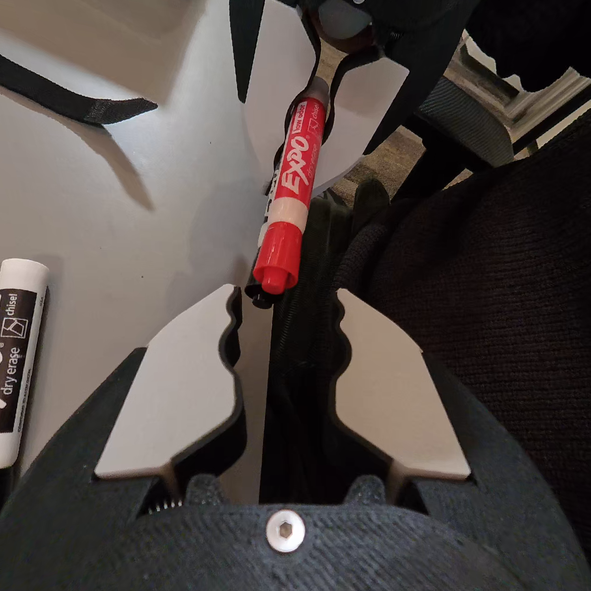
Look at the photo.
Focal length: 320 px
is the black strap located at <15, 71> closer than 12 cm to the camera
No.

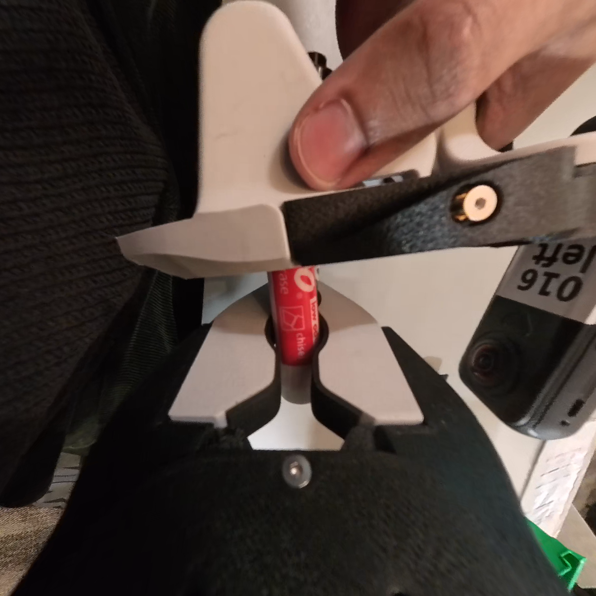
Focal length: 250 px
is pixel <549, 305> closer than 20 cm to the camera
Yes.

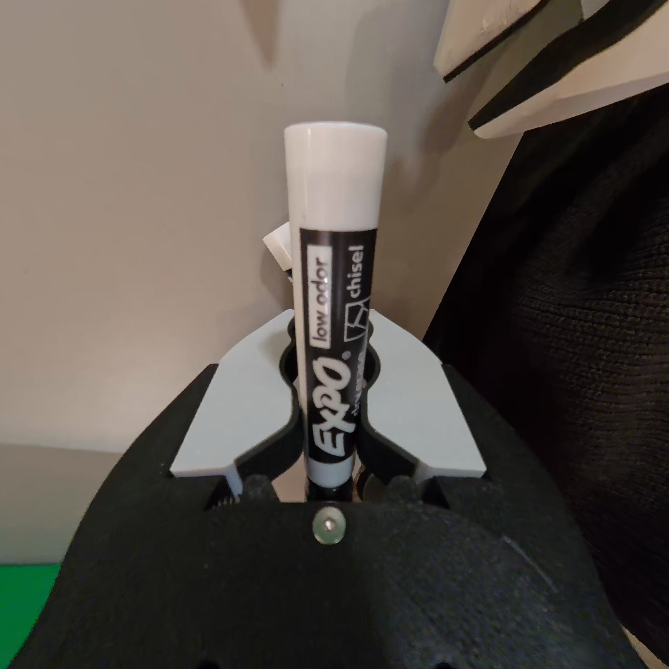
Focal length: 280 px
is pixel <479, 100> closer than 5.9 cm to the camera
No.

